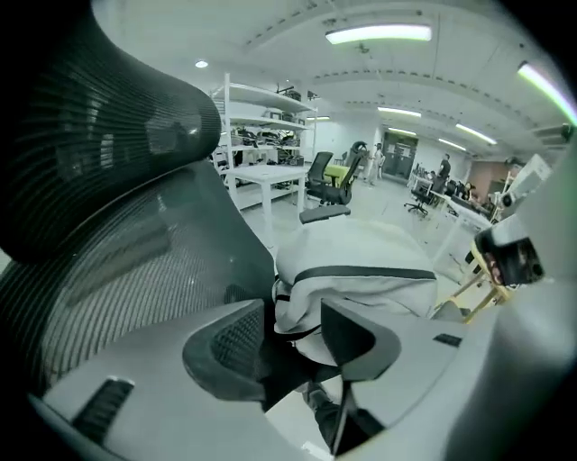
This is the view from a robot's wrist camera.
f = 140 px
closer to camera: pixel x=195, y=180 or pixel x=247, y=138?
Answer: pixel x=195, y=180
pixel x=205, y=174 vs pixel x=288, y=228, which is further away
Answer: pixel x=288, y=228
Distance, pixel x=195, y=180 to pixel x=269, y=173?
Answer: 1.09 meters
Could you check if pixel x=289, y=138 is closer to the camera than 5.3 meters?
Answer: yes
